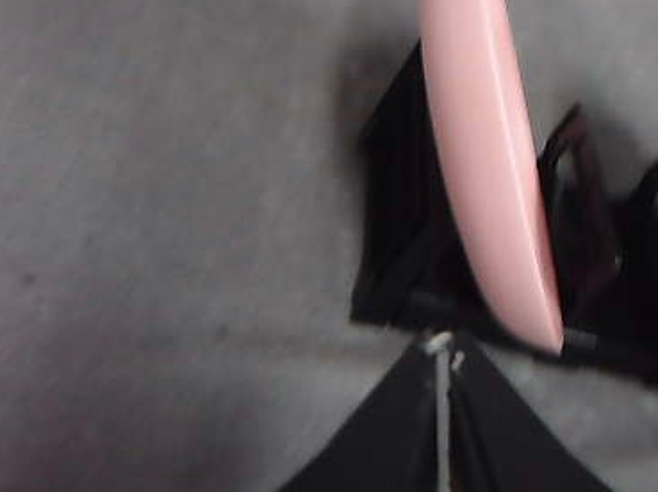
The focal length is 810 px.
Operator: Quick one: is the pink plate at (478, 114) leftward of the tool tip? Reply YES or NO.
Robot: NO.
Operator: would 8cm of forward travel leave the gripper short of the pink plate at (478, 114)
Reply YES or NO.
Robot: YES.
